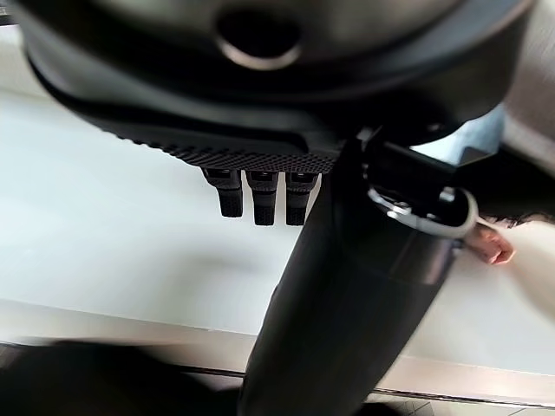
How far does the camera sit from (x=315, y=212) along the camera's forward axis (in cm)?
8.0

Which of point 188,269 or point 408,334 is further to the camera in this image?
point 188,269

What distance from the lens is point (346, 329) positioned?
0.234 feet

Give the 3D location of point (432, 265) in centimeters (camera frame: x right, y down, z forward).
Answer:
(3.4, 1.1, 6.3)

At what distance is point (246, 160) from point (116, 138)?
421 mm

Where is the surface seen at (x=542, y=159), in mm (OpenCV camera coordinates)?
(124, -29, 129)

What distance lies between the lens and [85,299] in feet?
0.811

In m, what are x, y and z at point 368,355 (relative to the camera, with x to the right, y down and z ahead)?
(0.022, 0.038, 0.073)

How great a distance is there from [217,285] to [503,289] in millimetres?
396

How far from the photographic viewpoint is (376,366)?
0.248 feet

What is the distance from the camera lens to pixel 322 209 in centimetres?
7.6

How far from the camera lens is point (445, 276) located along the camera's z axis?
0.218 feet

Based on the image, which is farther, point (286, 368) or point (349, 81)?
point (286, 368)

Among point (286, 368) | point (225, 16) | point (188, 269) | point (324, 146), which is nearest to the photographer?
point (225, 16)

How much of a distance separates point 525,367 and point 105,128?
1.441 ft

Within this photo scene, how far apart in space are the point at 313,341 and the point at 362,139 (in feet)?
0.192

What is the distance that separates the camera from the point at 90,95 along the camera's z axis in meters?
0.058

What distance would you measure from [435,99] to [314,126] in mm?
26

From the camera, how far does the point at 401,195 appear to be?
0.215 feet

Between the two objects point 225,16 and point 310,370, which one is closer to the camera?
point 225,16

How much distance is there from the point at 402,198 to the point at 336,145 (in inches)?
0.86

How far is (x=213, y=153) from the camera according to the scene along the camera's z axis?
0.078m

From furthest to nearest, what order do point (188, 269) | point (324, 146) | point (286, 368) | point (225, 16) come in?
point (188, 269) > point (286, 368) > point (324, 146) > point (225, 16)
